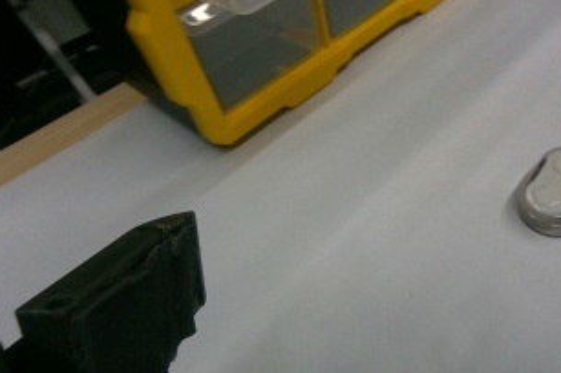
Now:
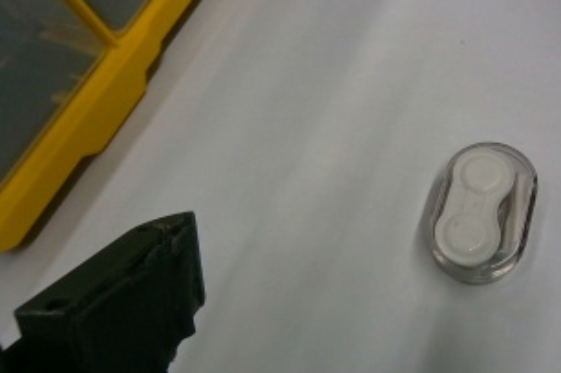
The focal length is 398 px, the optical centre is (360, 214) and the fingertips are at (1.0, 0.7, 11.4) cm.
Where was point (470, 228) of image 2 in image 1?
[553, 192]
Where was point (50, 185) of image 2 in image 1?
[261, 115]
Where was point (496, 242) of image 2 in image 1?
out of view
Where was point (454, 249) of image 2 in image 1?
[538, 202]
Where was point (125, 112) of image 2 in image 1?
[316, 88]
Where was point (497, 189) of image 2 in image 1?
out of view
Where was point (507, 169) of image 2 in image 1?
out of view
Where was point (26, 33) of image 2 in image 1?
[270, 31]
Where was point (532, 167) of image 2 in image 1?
out of view
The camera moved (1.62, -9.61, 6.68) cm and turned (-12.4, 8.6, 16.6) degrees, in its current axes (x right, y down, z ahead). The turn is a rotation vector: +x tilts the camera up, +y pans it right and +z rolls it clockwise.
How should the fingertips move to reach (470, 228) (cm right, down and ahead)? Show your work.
Match in image 1: (553, 192)
Lens distortion: small
With the camera's turn undone = (553, 192) rotated by (12.4, -8.6, -16.6) degrees = (466, 62)
Shift in y = 62 - 228 = -166 px
Pixels from centre = 62 - 214 = -152 px
Depth = (focal length * move down - pixels from centre * move ahead) / shift = (398 * (-9.61) - (-152) * 6.68) / (-166) = (-3824.78 - (-1015.36)) / (-166) = -2809.42 / (-166) = 16.9 cm
Right of the camera = (x - centre x) * depth / focal length = (470 - 360) * 16.9 / 398 = 4.7 cm
Down from the camera = (y - centre y) * depth / focal length = (228 - 214) * 16.9 / 398 = 0.6 cm
Offset = (right, down, depth) - fingertips = (4.7, 0.6, 16.9) - (1.0, 0.7, 11.4) = (3.7, -0.1, 5.5) cm
Would the fingertips close on that exact spot? no
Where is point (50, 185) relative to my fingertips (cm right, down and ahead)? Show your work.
Match in image 1: (261, 115)
Lens distortion: small
With the camera's turn undone = (261, 115) rotated by (12.4, -8.6, -16.6) degrees = (143, 57)
Shift in y = 57 - 185 = -128 px
Pixels from centre = 57 - 214 = -157 px
Depth = (focal length * move down - pixels from centre * move ahead) / shift = (398 * (-9.61) - (-157) * 6.68) / (-128) = (-3824.78 - (-1048.76)) / (-128) = -2776.02 / (-128) = 21.7 cm
Right of the camera: about -17.1 cm
Down from the camera: about -1.6 cm
Offset = (right, down, depth) - fingertips = (-17.1, -1.6, 21.7) - (1.0, 0.7, 11.4) = (-18.1, -2.3, 10.3) cm
Would the fingertips close on that exact spot? no
